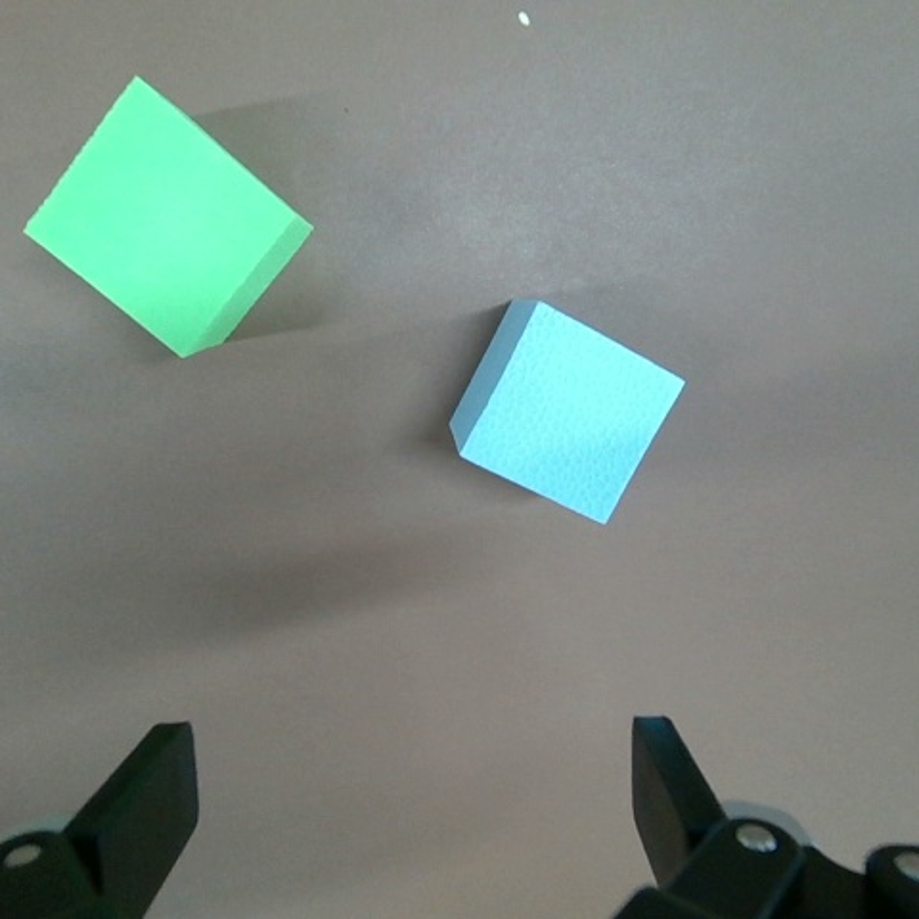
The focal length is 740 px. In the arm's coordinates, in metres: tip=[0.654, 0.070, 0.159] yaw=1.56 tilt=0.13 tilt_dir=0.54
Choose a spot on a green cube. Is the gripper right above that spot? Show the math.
Green cube: pixel (165, 215)
Going straight down, the gripper lands at: (409, 517)
Error right in the picture ≈ -0.073 m
Error up in the picture ≈ 0.120 m
Picture right, in the arm's axes = (cos(yaw), sin(yaw)) = (cos(1.56), sin(1.56)) = (0.011, 1.000)
Picture up, in the arm's axes = (-sin(yaw), cos(yaw)) = (-1.000, 0.011)
Move = error right × picture right + error up × picture up = -0.073 × (0.011, 1.000) + 0.120 × (-1.000, 0.011) = (-0.121, -0.072) m
Goal = tip + move = (0.654, 0.070) + (-0.121, -0.072) = (0.533, -0.002) m
Distance to move = √((-0.121)² + (-0.072)²) = 0.141 m
Lined up (within 0.02 m)? 0.141 ≥ 0.02, so no
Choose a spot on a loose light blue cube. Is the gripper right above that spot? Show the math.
Loose light blue cube: pixel (571, 412)
Going straight down, the gripper lands at: (409, 517)
Error right in the picture ≈ 0.057 m
Error up in the picture ≈ 0.055 m
Picture right, in the arm's axes = (cos(yaw), sin(yaw)) = (cos(1.56), sin(1.56)) = (0.011, 1.000)
Picture up, in the arm's axes = (-sin(yaw), cos(yaw)) = (-1.000, 0.011)
Move = error right × picture right + error up × picture up = 0.057 × (0.011, 1.000) + 0.055 × (-1.000, 0.011) = (-0.054, 0.058) m
Goal = tip + move = (0.654, 0.070) + (-0.054, 0.058) = (0.600, 0.128) m
Distance to move = √((-0.054)² + 0.058²) = 0.079 m
Lined up (within 0.02 m)? 0.079 ≥ 0.02, so no
